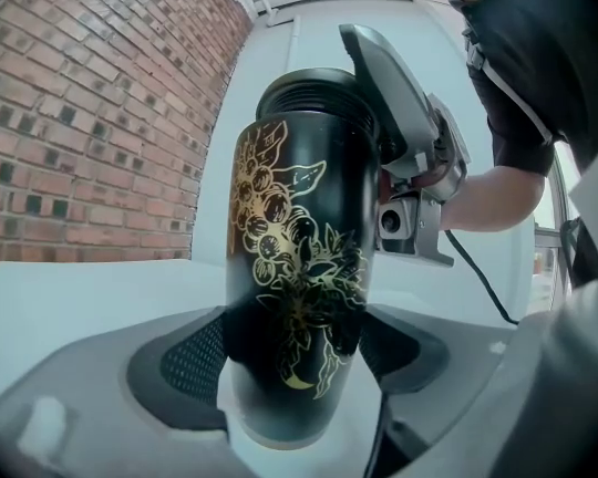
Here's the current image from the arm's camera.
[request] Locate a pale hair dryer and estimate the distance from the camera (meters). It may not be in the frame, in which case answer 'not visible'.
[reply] not visible
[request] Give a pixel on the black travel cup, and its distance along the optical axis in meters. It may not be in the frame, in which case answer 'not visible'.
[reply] column 300, row 279, 0.080 m
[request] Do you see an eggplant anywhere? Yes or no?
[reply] no
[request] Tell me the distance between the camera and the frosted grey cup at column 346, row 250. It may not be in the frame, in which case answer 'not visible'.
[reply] not visible
